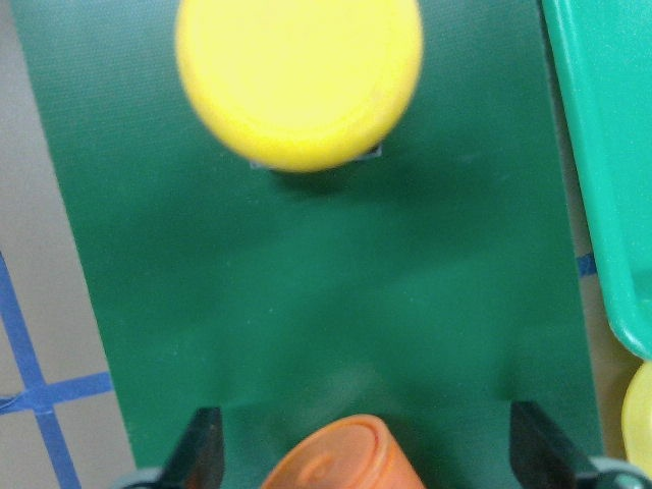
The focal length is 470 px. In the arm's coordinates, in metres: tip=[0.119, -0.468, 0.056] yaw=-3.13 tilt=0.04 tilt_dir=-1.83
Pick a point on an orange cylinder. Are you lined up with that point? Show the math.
Orange cylinder: pixel (354, 452)
Going straight down, the gripper lands at: (362, 415)
Gap right in the image: about -0.005 m
Gap up in the image: about 0.001 m
Image right, in the arm's axes = (cos(yaw), sin(yaw)) = (cos(-3.13), sin(-3.13)) = (-1.000, -0.012)
Image up, in the arm's axes = (-sin(yaw), cos(yaw)) = (0.012, -1.000)
Move = gap right * image right + gap up * image up = -0.005 * (-1.000, -0.012) + 0.001 * (0.012, -1.000) = (0.005, -0.001) m
Target = tip + move = (0.119, -0.468) + (0.005, -0.001) = (0.124, -0.469) m
Length of the move = sqrt(0.005^2 + (-0.001)^2) = 0.005 m
Lined up (within 0.02 m)? 0.005 < 0.02, so yes
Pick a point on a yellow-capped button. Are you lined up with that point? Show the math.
Yellow-capped button: pixel (302, 84)
Going straight down, the gripper lands at: (362, 415)
Gap right in the image: about -0.016 m
Gap up in the image: about 0.093 m
Image right, in the arm's axes = (cos(yaw), sin(yaw)) = (cos(-3.13), sin(-3.13)) = (-1.000, -0.012)
Image up, in the arm's axes = (-sin(yaw), cos(yaw)) = (0.012, -1.000)
Move = gap right * image right + gap up * image up = -0.016 * (-1.000, -0.012) + 0.093 * (0.012, -1.000) = (0.017, -0.093) m
Target = tip + move = (0.119, -0.468) + (0.017, -0.093) = (0.136, -0.561) m
Length of the move = sqrt(0.017^2 + (-0.093)^2) = 0.095 m
Lined up (within 0.02 m)? 0.095 >= 0.02, so no
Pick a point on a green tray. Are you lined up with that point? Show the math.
Green tray: pixel (601, 38)
Going straight down, the gripper lands at: (362, 415)
Gap right in the image: about 0.107 m
Gap up in the image: about 0.140 m
Image right, in the arm's axes = (cos(yaw), sin(yaw)) = (cos(-3.13), sin(-3.13)) = (-1.000, -0.012)
Image up, in the arm's axes = (-sin(yaw), cos(yaw)) = (0.012, -1.000)
Move = gap right * image right + gap up * image up = 0.107 * (-1.000, -0.012) + 0.140 * (0.012, -1.000) = (-0.105, -0.141) m
Target = tip + move = (0.119, -0.468) + (-0.105, -0.141) = (0.014, -0.609) m
Length of the move = sqrt((-0.105)^2 + (-0.141)^2) = 0.176 m
Lined up (within 0.02 m)? 0.176 >= 0.02, so no
